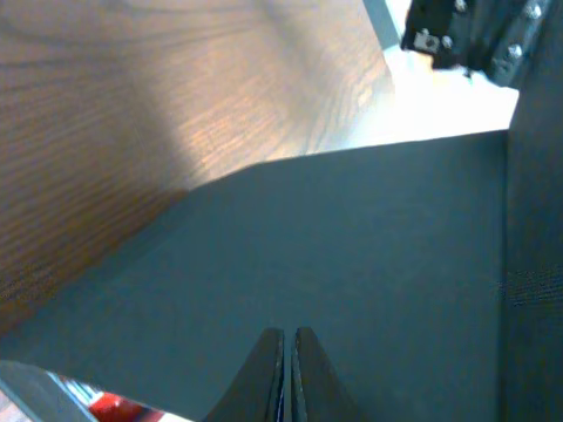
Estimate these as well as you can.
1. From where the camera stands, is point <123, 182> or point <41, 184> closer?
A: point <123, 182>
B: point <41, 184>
B
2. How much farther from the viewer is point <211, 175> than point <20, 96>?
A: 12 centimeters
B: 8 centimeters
A
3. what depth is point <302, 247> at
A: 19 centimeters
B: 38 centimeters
A
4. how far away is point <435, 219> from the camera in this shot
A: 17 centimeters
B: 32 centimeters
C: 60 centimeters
A
